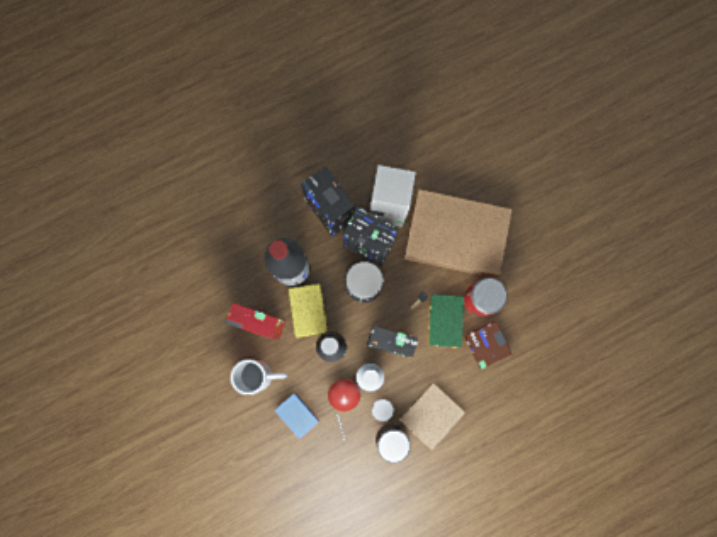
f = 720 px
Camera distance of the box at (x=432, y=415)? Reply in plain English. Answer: Around 1.49 meters.
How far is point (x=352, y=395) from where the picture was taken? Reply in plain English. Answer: The depth is 1.46 meters.
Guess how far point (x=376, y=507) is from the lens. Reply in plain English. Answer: 1.49 meters or so.
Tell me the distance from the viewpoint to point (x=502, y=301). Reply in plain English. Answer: 1.43 meters.
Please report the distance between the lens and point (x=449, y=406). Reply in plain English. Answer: That's 1.49 meters.
